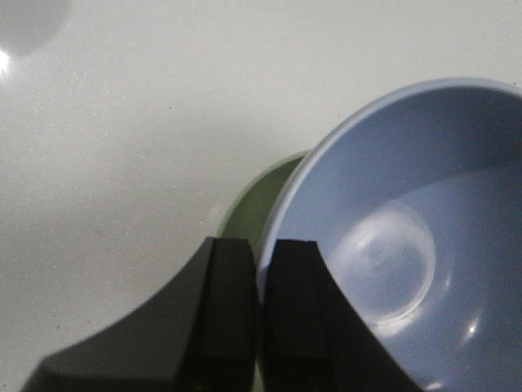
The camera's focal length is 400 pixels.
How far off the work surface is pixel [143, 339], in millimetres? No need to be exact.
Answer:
roughly 169 mm
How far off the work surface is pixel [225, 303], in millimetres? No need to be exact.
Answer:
roughly 154 mm
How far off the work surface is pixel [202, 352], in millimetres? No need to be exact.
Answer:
roughly 167 mm
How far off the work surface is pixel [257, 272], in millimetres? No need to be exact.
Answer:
roughly 139 mm
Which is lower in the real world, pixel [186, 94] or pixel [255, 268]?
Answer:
pixel [186, 94]
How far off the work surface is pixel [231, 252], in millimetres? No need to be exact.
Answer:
roughly 134 mm
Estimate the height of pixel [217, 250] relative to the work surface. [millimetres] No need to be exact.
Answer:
roughly 132 mm
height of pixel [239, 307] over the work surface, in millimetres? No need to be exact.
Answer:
roughly 155 mm
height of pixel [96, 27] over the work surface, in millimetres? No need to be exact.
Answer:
roughly 0 mm
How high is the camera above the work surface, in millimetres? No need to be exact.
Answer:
roughly 244 mm
